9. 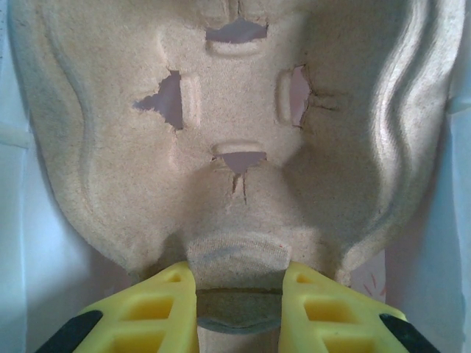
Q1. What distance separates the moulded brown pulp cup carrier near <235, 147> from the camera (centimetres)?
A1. 10.5

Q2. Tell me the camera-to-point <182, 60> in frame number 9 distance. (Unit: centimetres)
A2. 9.3

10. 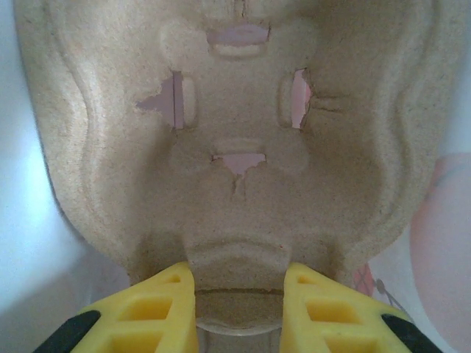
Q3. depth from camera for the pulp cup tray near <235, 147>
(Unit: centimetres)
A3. 10.9

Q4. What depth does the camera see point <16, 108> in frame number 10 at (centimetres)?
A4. 7.0

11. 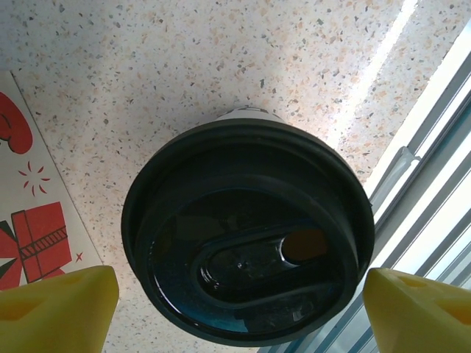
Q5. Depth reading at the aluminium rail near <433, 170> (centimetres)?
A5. 20.4

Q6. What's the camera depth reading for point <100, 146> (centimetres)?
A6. 20.7

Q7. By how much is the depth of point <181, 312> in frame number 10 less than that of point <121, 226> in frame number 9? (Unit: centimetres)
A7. 2.2

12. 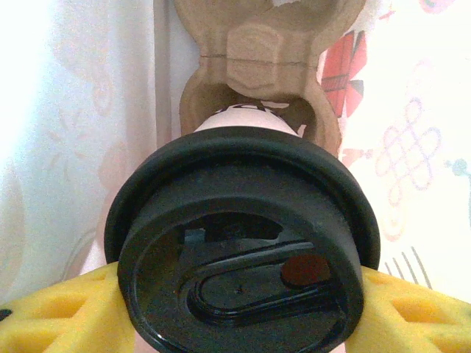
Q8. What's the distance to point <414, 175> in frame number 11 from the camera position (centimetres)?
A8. 21.3

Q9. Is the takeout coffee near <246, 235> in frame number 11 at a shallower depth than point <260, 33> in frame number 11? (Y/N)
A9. Y

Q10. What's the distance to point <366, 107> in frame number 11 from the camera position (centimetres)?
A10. 18.7

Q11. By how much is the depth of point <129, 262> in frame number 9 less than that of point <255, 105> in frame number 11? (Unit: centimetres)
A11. 10.4

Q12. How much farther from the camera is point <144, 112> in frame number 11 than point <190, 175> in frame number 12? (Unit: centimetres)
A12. 12.4

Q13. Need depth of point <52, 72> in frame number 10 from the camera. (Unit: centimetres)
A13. 7.0

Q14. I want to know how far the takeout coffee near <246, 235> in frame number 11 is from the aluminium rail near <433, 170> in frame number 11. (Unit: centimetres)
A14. 18.3

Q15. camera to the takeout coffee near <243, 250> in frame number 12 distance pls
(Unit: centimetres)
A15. 7.1

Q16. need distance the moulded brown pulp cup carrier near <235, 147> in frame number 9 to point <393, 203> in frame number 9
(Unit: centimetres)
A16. 5.4

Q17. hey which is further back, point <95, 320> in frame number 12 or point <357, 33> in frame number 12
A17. point <357, 33> in frame number 12

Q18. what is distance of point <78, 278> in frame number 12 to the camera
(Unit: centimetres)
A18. 7.9

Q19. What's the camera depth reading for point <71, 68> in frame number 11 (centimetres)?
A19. 18.6

